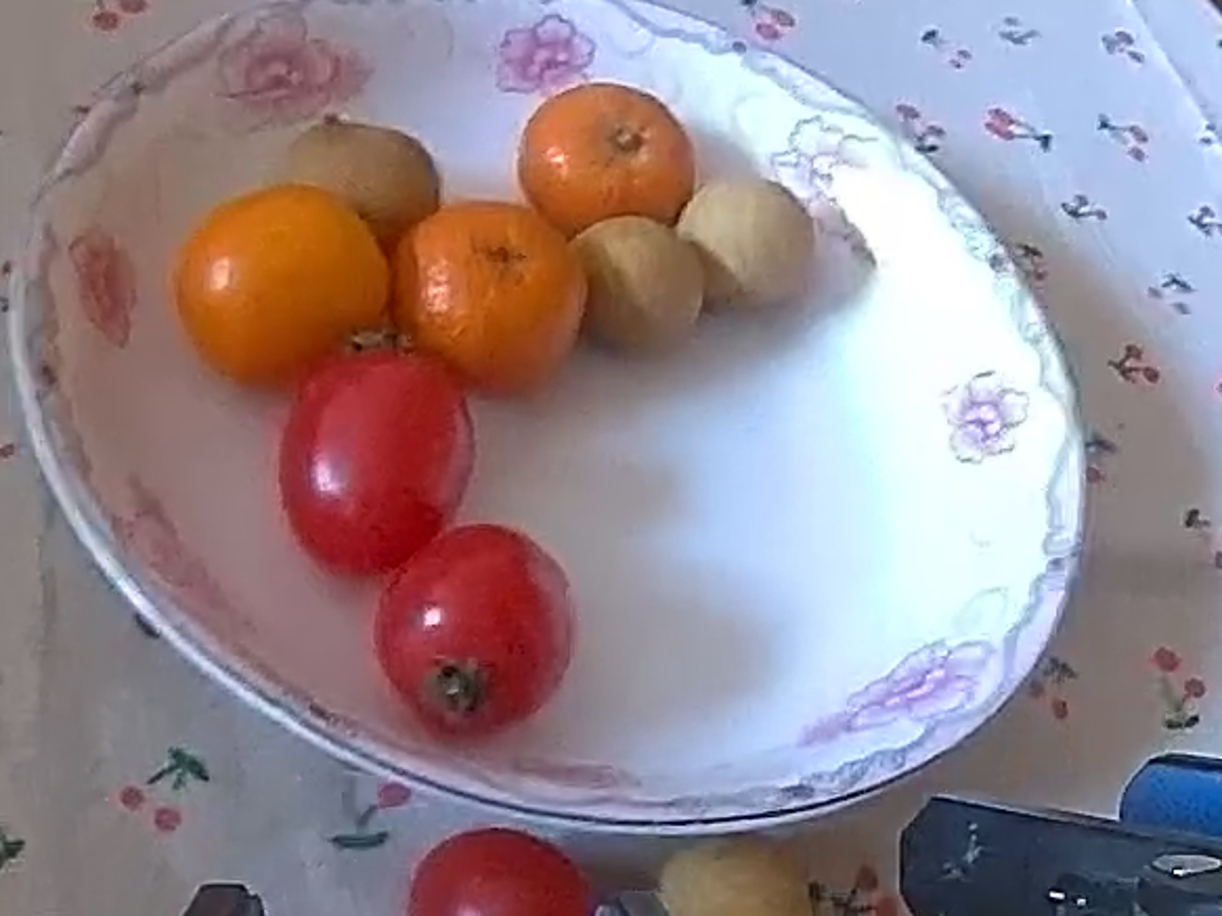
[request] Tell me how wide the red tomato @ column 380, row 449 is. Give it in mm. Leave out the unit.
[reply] 30
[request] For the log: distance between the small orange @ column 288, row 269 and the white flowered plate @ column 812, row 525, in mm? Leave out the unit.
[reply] 105
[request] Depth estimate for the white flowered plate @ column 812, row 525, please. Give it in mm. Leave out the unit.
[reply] 281
